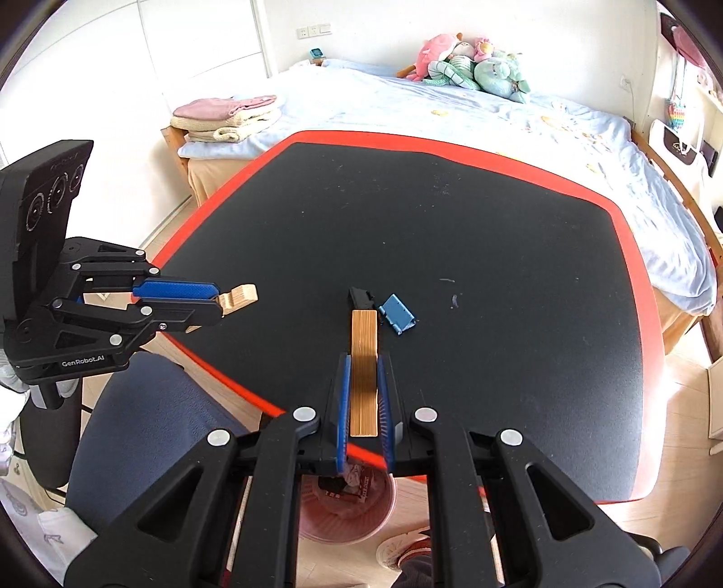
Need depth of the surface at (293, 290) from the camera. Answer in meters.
The surface at (293, 290) sits about 0.288m away.
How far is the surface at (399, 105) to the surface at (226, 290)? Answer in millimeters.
Best guess: 875mm.
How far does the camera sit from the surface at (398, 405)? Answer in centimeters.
8.4cm or so.
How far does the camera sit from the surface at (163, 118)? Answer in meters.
Roughly 0.963m from the viewpoint.
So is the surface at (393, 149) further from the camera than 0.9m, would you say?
nope
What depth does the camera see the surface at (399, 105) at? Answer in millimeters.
That's 807mm.
